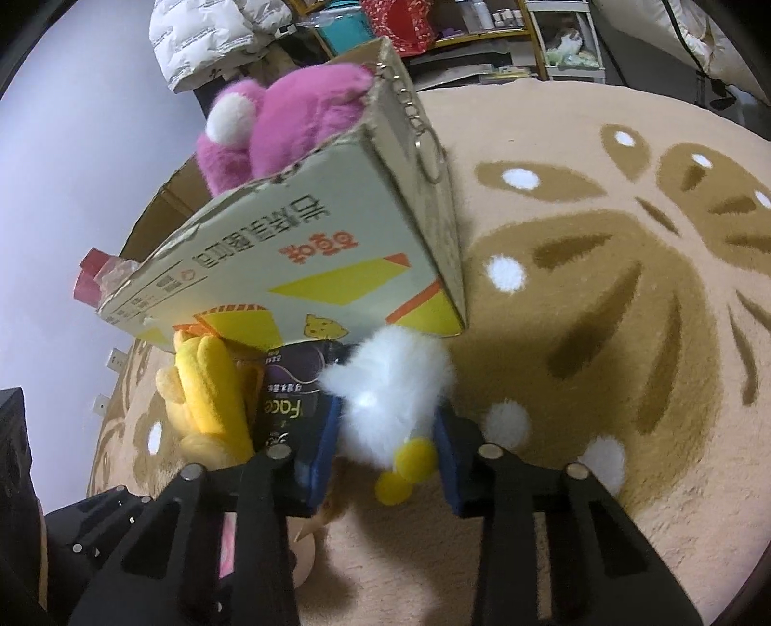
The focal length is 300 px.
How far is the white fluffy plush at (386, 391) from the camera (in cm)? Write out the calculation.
Actual span ≈ 4.1 cm
Opposite edges: (355, 348), (419, 436)
Span in pixels = √((419 - 355)² + (436 - 348)²) = 109 px
Depth = focal length × actual span / span in pixels = 300 × 4.1 / 109 = 11.3 cm
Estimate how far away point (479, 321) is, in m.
0.141
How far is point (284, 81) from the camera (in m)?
0.061
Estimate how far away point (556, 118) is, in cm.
19.9
